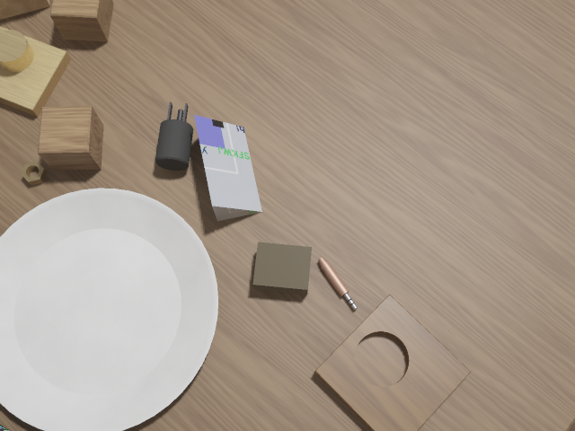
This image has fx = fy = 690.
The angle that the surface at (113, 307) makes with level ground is 0°.
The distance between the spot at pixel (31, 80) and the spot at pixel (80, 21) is 0.063 metres.
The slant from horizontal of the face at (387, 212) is 0°.
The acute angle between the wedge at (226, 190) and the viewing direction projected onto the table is 11°.
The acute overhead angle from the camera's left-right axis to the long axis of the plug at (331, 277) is 56°.
